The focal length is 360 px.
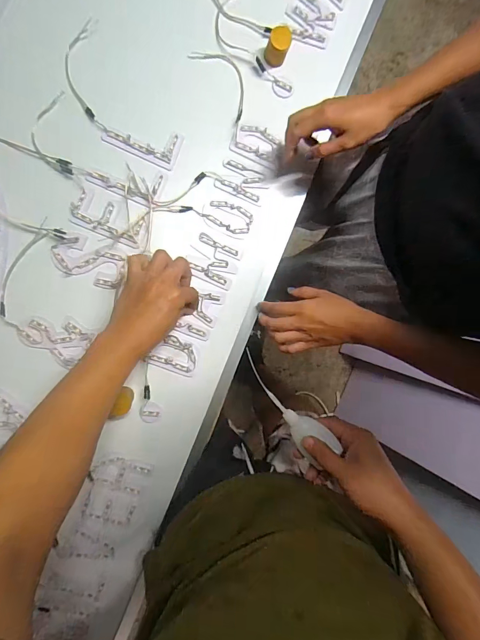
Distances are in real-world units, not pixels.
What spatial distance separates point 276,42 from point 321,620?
0.70 m

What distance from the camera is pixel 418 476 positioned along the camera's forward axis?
1127mm

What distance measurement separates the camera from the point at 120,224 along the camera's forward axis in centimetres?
53.3

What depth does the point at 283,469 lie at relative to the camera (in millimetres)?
539

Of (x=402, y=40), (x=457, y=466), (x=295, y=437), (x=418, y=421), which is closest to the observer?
(x=295, y=437)

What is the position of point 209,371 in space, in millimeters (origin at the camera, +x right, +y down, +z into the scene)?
(-48, 81, 568)

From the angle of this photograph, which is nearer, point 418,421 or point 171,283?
point 171,283

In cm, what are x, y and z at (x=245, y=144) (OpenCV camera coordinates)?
(0.9, -27.4, 55.8)

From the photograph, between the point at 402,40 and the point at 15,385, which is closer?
the point at 15,385

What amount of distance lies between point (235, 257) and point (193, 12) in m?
0.38

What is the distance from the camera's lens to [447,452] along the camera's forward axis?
41.07 inches

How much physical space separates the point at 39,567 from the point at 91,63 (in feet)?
2.06

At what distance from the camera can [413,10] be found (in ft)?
4.41

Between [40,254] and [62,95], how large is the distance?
0.23 m

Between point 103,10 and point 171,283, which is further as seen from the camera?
point 103,10

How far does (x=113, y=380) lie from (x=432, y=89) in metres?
0.50

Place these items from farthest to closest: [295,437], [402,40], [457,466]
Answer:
[402,40] → [457,466] → [295,437]

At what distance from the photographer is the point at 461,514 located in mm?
1026

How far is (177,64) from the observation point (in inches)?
21.45

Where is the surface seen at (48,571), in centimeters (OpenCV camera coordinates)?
(-29.0, 38.1, 54.0)

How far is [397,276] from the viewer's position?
439 mm

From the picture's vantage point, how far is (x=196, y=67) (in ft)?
1.80

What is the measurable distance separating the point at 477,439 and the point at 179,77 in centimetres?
109.4
